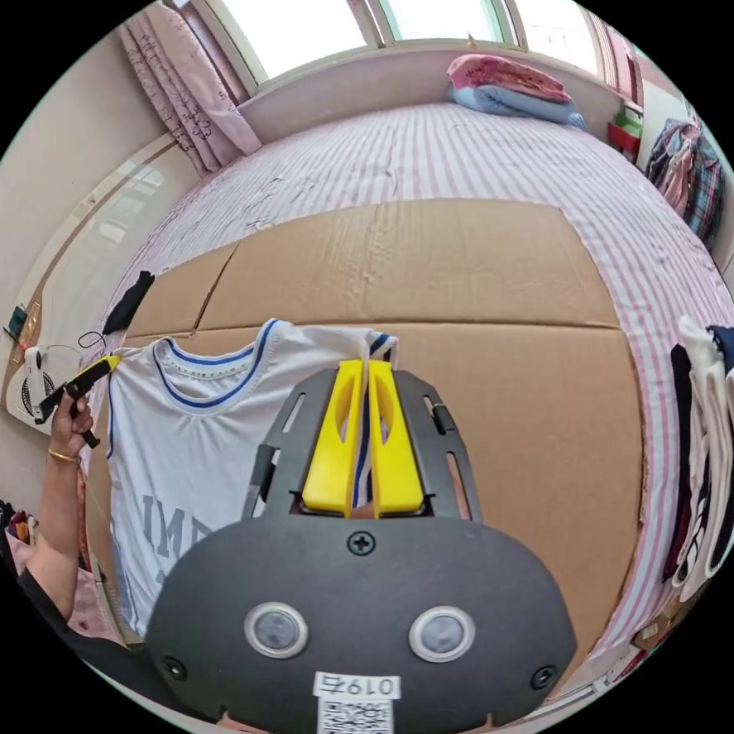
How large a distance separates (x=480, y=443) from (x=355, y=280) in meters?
0.270

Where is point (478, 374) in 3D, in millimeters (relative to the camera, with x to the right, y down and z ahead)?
(121, 8, 235)

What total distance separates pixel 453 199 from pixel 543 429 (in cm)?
42.2

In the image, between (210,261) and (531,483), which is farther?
(210,261)

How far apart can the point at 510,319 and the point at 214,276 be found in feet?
1.957

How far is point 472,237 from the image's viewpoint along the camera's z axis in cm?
31.4

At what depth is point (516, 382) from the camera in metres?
0.220

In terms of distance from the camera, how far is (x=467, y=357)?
0.245 meters

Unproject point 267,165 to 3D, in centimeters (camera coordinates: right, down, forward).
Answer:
(-50.9, -103.4, 86.5)

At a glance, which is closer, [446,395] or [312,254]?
[446,395]

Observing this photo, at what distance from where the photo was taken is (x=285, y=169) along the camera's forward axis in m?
0.743

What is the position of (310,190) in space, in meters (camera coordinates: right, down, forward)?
(-0.168, -0.530, 0.572)

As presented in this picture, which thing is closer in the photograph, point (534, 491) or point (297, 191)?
point (534, 491)

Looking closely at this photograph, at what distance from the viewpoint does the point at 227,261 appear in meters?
0.477

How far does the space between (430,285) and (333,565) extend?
312 mm

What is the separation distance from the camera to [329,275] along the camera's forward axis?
1.149ft

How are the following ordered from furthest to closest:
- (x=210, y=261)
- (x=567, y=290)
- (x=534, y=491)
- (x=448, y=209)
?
(x=210, y=261) → (x=448, y=209) → (x=567, y=290) → (x=534, y=491)

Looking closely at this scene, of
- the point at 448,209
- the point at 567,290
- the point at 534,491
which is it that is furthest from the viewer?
the point at 448,209

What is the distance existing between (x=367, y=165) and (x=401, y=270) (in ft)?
1.788

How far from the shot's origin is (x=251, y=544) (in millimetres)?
41

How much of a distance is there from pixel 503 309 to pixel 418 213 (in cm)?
24.5

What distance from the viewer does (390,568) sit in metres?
0.039

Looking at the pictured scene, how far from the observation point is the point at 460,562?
3.9cm
